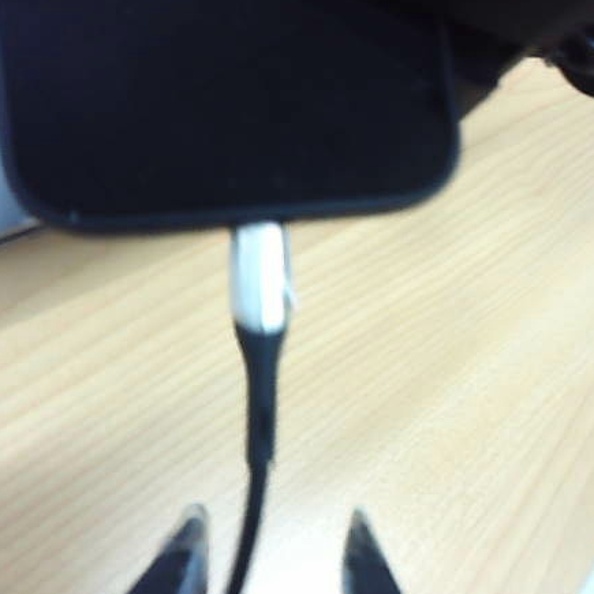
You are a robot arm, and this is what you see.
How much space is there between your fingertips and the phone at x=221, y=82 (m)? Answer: 0.077 meters.
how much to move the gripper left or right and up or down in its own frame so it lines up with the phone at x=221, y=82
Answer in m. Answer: 0.011 meters left, 0.058 meters up.
